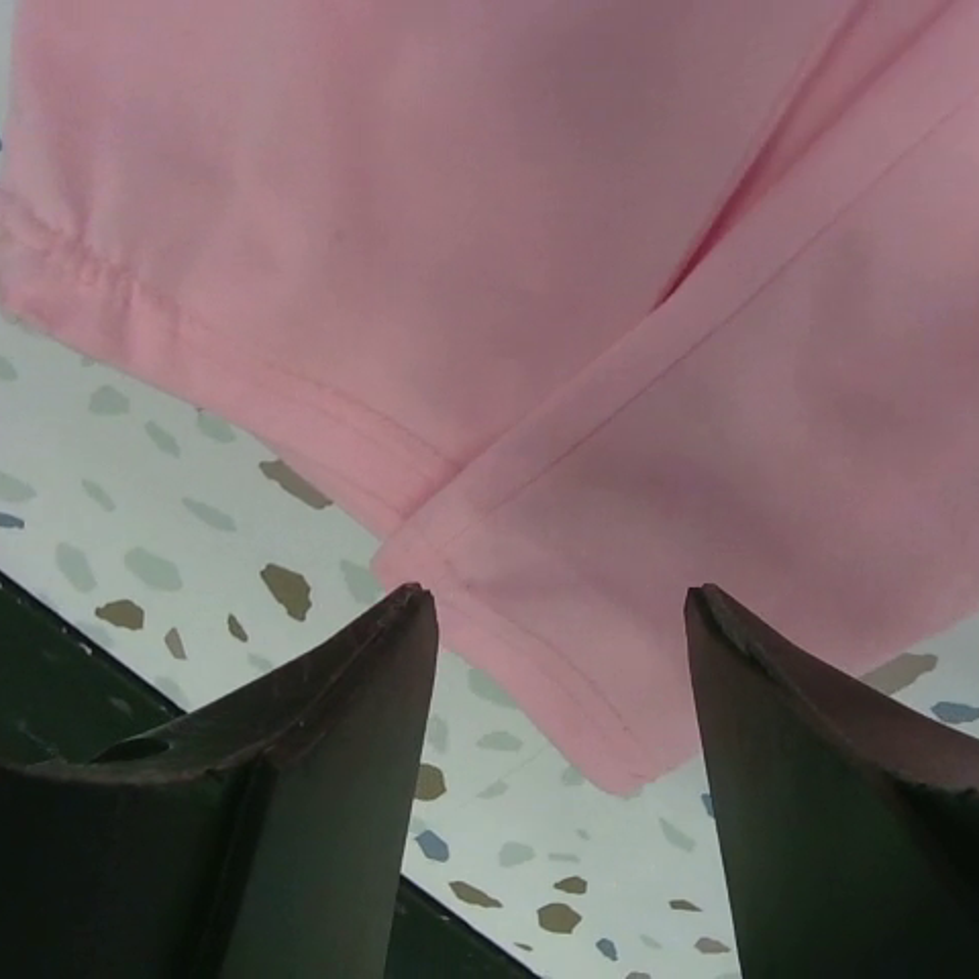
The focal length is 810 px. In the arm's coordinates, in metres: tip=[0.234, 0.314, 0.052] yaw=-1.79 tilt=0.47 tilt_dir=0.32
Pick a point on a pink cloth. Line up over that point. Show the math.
Pink cloth: at (796, 304)
Going straight down, the gripper lands at: (597, 515)
Error right in the picture ≈ 0.037 m
Error up in the picture ≈ 0.047 m
Picture right, in the arm's axes = (cos(yaw), sin(yaw)) = (cos(-1.79), sin(-1.79)) = (-0.217, -0.976)
Picture up, in the arm's axes = (-sin(yaw), cos(yaw)) = (0.976, -0.217)
Move = error right × picture right + error up × picture up = 0.037 × (-0.217, -0.976) + 0.047 × (0.976, -0.217) = (0.038, -0.046) m
Target = tip + move = (0.234, 0.314) + (0.038, -0.046) = (0.272, 0.268) m
Distance to move = √(0.038² + (-0.046)²) = 0.060 m
Lined up already (within 0.02 m)? 0.060 ≥ 0.02, so no
